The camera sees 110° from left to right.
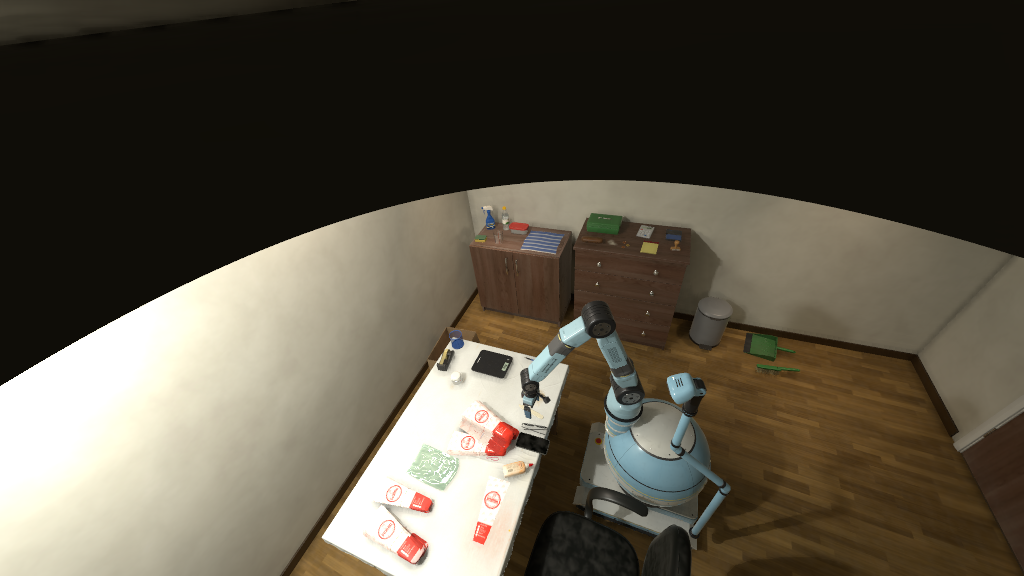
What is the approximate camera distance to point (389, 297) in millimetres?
2543

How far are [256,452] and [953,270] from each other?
13.838ft

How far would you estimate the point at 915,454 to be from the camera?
2293 mm

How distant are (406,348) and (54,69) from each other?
9.387 feet

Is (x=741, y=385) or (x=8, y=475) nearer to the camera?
(x=8, y=475)

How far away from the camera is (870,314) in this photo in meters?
2.693

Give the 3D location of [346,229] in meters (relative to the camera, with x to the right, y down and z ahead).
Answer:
(-0.948, -0.335, 2.083)

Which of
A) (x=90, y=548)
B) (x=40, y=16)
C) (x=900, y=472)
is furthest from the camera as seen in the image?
(x=900, y=472)

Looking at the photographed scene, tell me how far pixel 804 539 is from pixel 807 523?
98 millimetres

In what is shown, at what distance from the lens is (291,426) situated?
1.960 m

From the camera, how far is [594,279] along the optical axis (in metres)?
2.848

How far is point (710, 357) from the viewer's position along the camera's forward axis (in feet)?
9.802

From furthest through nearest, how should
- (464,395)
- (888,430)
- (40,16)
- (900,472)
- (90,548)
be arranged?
1. (888,430)
2. (900,472)
3. (464,395)
4. (90,548)
5. (40,16)

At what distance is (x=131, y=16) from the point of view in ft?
3.967

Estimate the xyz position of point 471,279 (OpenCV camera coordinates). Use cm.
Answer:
(-41.3, -8.7, 370.7)

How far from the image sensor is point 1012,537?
1.908m

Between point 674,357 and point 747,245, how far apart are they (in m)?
1.029

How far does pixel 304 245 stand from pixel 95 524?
1.255m

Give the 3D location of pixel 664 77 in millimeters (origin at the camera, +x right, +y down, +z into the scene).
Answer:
(14, -20, 34)

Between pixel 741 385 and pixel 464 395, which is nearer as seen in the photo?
pixel 464 395

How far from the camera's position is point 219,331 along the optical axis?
153.8cm

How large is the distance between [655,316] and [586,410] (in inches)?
35.75

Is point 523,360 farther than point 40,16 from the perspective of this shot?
Yes
